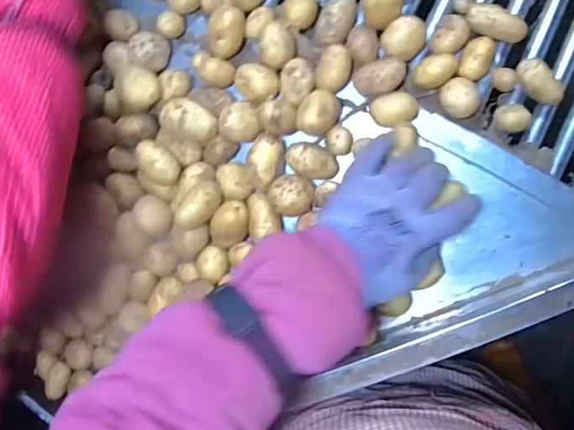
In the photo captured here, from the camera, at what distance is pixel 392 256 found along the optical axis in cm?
35.6

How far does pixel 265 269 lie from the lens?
0.331 m

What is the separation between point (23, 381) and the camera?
0.645 meters

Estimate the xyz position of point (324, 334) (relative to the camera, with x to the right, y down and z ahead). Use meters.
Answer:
(0.023, 0.074, 0.314)

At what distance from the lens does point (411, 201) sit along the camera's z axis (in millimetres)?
375

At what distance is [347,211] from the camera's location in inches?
14.63

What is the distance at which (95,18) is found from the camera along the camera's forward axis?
489 mm

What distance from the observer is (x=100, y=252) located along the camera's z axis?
1.615 ft

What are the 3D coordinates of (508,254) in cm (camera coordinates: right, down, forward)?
(19.9, 3.1, 43.1)

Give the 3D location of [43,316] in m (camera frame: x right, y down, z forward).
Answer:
(-0.274, 0.104, 0.521)

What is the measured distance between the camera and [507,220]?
43.2 centimetres

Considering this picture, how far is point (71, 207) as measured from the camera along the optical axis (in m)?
0.503
